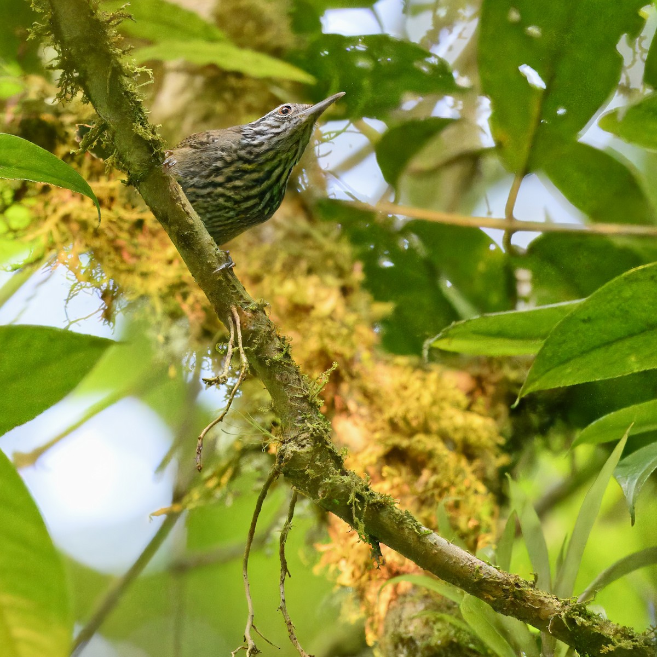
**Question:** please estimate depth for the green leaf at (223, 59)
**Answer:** 507 mm

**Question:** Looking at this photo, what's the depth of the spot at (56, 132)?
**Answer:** 520 mm

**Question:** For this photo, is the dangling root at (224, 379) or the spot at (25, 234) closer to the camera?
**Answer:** the dangling root at (224, 379)

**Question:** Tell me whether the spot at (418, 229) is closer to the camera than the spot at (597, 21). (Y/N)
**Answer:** N

